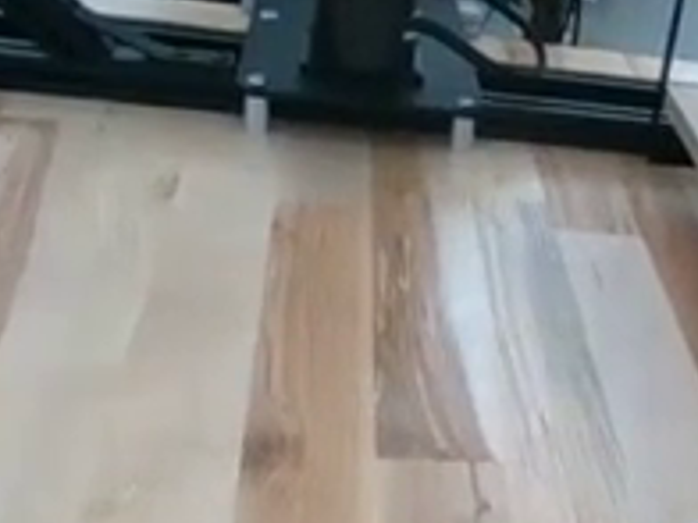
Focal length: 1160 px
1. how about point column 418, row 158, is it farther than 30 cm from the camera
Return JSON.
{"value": true}
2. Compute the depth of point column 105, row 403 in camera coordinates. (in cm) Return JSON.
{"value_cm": 42.1}
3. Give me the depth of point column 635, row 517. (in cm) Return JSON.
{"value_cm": 37.7}
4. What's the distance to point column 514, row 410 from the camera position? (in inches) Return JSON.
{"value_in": 16.9}
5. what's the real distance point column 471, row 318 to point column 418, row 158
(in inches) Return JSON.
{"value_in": 6.4}
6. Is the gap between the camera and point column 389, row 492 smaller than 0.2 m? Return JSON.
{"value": false}
